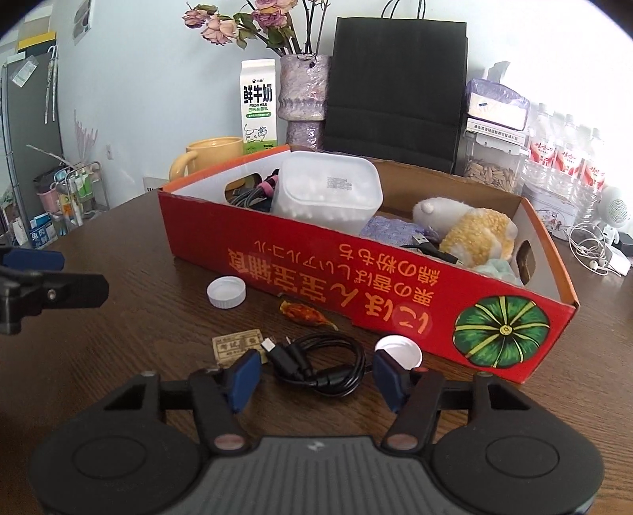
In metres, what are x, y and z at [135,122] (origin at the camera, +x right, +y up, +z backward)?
(-0.798, 0.715, -0.958)

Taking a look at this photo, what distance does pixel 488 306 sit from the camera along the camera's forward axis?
0.462 feet

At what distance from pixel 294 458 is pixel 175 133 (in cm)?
113.0

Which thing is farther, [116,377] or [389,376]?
[116,377]

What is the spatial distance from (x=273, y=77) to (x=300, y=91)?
0.206 feet

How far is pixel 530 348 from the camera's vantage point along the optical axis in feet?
0.458

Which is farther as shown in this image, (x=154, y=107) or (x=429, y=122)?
(x=154, y=107)

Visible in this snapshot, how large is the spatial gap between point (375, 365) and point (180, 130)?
3.499 feet

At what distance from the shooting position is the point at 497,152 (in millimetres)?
377

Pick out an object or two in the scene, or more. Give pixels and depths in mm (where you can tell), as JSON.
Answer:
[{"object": "translucent white plastic tub", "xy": [328, 190], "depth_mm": 166}, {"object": "amber-wrapped sweet", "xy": [304, 313], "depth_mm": 194}, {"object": "white screw cap", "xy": [227, 292], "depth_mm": 213}, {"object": "long red cardboard box", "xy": [355, 285], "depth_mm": 178}, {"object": "small tan printed card", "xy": [237, 345], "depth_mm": 169}, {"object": "coiled black USB cable", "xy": [320, 365]}]

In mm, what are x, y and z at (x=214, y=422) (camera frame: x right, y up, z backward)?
(-25, -33, -62)

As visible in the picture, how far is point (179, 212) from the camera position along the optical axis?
8.69 inches

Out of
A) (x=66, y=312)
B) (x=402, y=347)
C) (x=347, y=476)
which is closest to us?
(x=347, y=476)

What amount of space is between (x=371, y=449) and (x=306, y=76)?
60.5 cm

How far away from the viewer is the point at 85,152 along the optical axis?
1.325 m

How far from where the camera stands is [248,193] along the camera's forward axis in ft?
0.932

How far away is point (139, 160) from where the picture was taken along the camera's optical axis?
3.510 feet

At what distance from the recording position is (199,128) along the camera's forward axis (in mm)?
813
